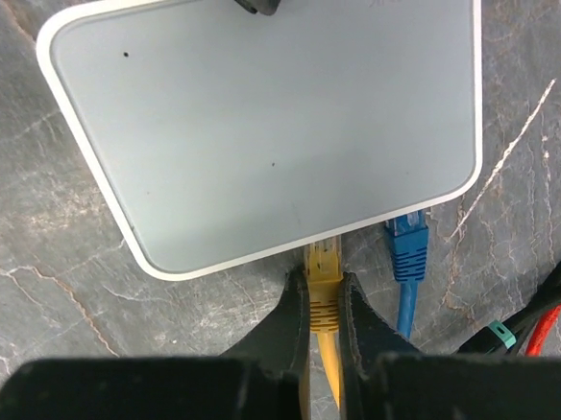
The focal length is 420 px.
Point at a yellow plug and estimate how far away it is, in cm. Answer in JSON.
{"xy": [323, 251], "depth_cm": 13.3}
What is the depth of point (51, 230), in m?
0.122
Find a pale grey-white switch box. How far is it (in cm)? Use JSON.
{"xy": [278, 128], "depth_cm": 10.7}
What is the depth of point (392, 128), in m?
0.115
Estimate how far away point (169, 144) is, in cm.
10.1
